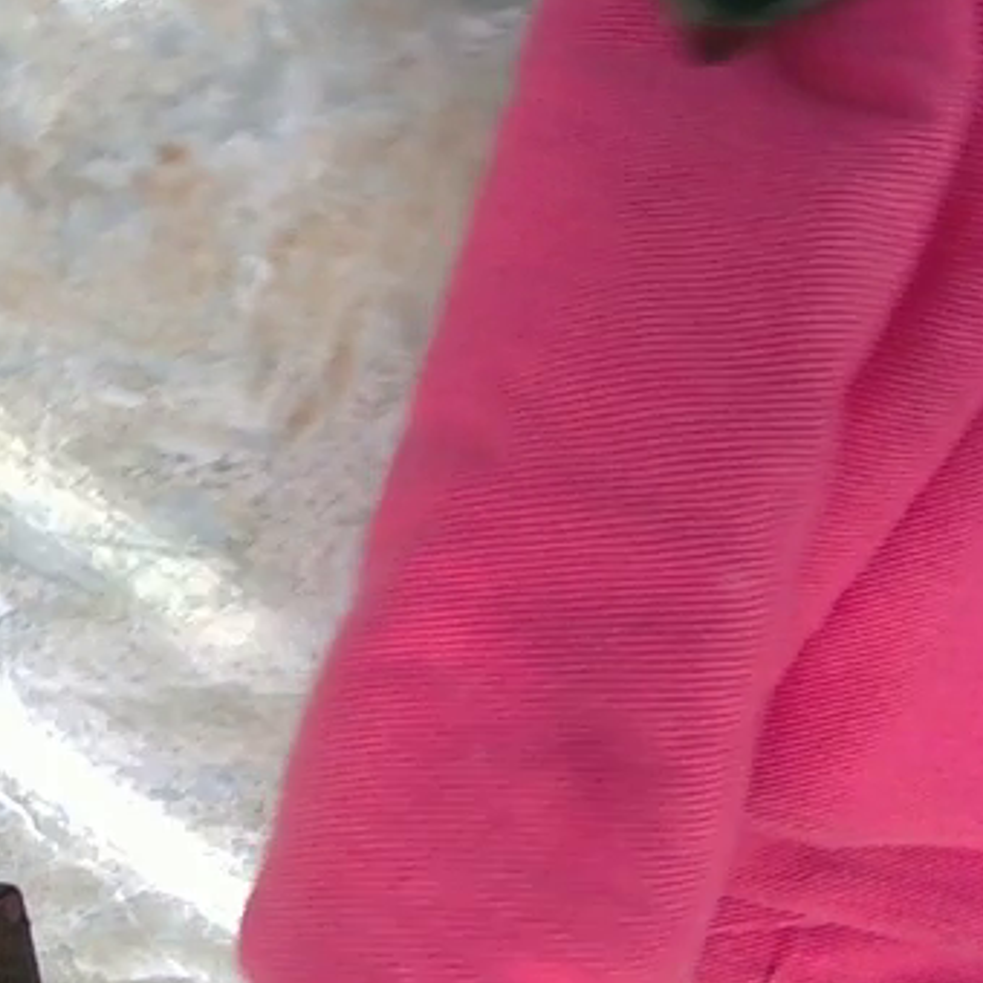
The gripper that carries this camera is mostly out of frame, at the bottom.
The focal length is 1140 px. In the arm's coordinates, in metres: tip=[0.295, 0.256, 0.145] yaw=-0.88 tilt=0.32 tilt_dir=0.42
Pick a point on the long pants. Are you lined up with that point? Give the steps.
Long pants: pixel (897, 553)
Going straight down, the gripper lands at: (506, 705)
Offset right in the image: about 0.076 m
Offset up in the image: about 0.012 m
Image right, in the arm's axes = (cos(yaw), sin(yaw)) = (cos(-0.88), sin(-0.88)) = (0.637, -0.771)
Image up, in the arm's axes = (-sin(yaw), cos(yaw)) = (0.771, 0.637)
Move = offset right * image right + offset up * image up = 0.076 * (0.637, -0.771) + 0.012 * (0.771, 0.637) = (0.058, -0.051) m
Goal = tip + move = (0.295, 0.256) + (0.058, -0.051) = (0.353, 0.205) m
Length of the move = sqrt(0.058^2 + (-0.051)^2) = 0.077 m
Lined up (within 0.02 m)? 0.077 >= 0.02, so no
